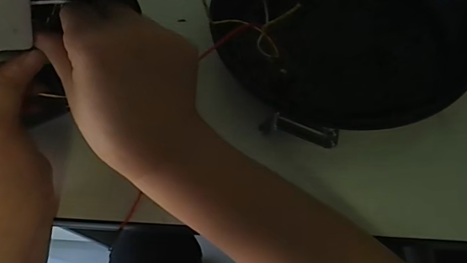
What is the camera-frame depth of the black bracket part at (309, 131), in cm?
30.2
